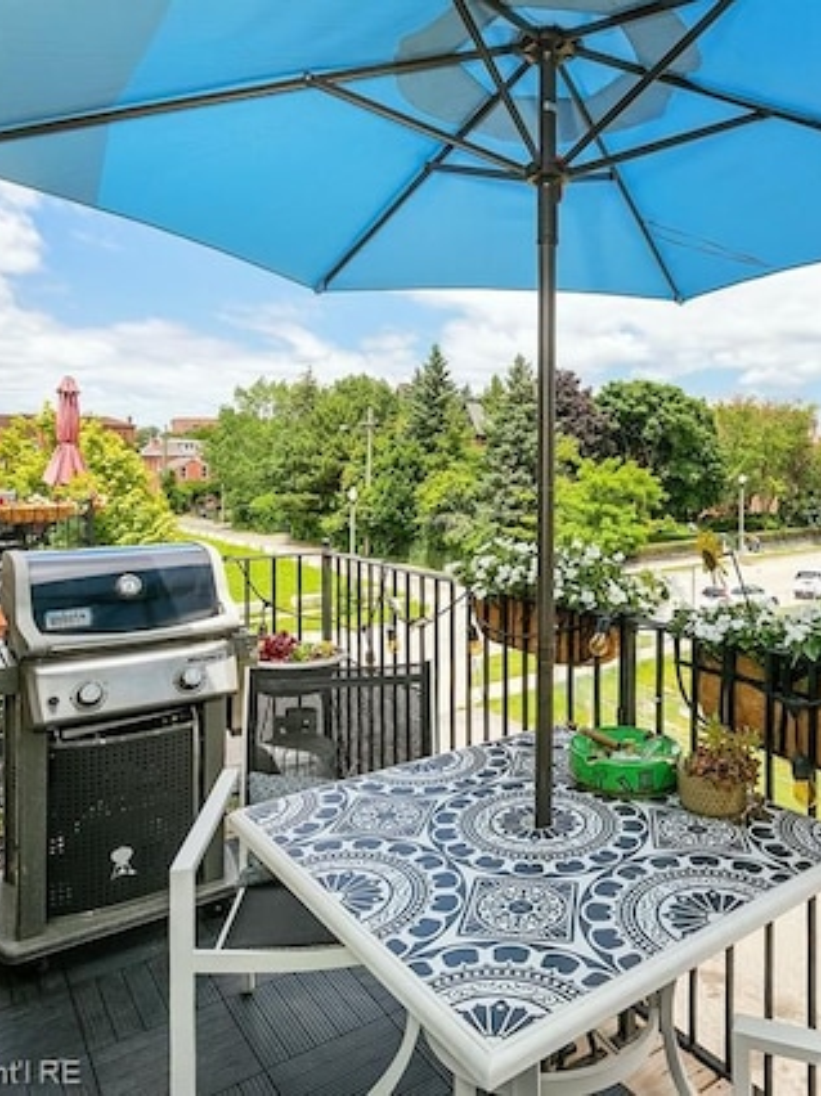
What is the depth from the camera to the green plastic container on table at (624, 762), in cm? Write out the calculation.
Edges: (568, 760), (677, 764)
Real span parallel to the image plane ~ 21.9 cm
Span in pixels = sqrt((677 - 568)**2 + (764 - 760)**2) = 109 px
Focal length ~ 760 px
Distance from the camera = focal length * real span / span in pixels = 760 * 21.9 / 109 = 152.7 cm
